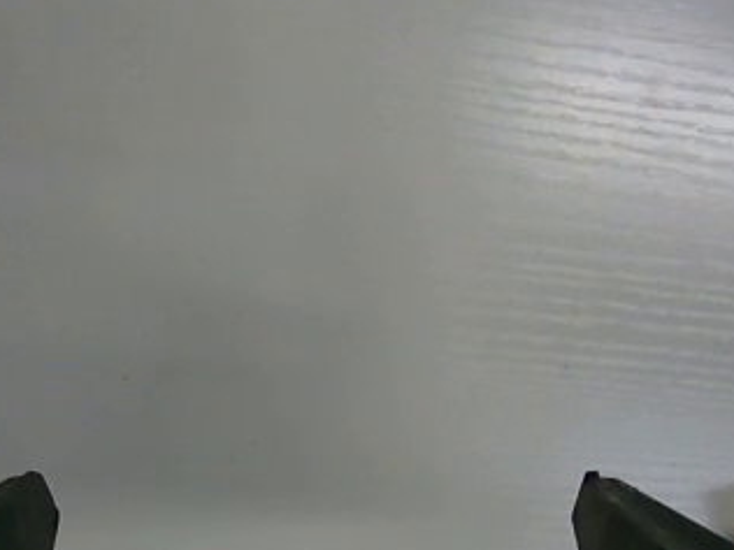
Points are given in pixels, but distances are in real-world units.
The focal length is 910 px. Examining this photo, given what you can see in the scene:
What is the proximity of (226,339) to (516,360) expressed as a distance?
80 millimetres

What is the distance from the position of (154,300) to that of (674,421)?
14.9cm

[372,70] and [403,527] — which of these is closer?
[372,70]

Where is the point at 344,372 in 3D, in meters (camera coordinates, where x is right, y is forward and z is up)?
(-0.006, 0.251, -0.027)

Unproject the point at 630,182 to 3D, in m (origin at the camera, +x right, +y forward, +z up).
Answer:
(0.068, 0.242, 0.024)

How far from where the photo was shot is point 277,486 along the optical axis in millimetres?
258

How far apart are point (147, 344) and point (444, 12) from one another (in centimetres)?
11.6

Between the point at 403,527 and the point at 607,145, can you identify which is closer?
the point at 607,145

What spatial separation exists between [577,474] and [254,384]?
0.096 meters

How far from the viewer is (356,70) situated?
0.772 feet

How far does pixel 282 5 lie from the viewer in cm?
23.2

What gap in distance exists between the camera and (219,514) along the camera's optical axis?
0.851 ft

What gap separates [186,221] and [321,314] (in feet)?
0.142

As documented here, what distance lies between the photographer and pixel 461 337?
249 millimetres

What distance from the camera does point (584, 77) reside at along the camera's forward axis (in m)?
0.236

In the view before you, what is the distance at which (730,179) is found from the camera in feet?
0.793

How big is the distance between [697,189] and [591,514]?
0.430 feet

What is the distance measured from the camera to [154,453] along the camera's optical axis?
0.838 ft

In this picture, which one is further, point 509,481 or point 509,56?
point 509,481

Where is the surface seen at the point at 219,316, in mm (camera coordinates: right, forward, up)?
(-40, 248, -12)

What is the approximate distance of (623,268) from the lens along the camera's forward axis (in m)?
0.246
